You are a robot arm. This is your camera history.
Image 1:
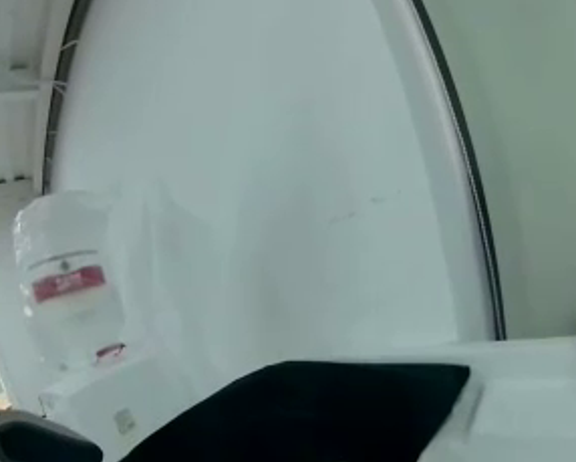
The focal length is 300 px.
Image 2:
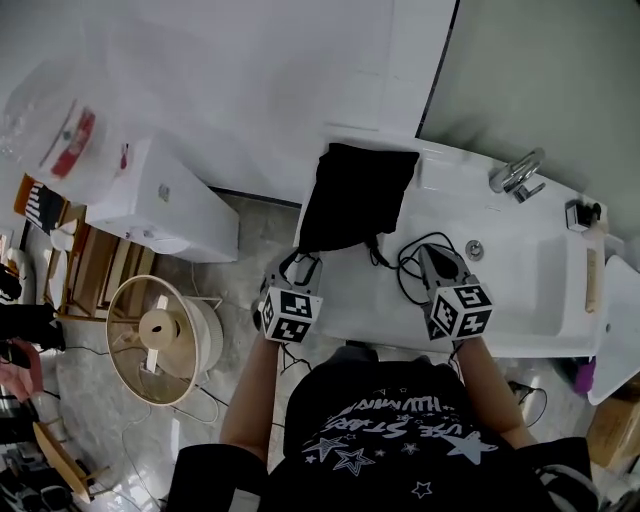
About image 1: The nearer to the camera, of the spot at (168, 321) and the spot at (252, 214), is the spot at (252, 214).
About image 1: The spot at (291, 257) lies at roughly 50.9 cm from the camera.
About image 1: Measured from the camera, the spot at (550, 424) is 16.9 cm away.
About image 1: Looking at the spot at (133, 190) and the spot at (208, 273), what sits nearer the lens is the spot at (208, 273).
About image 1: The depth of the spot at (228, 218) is 63.5 cm.
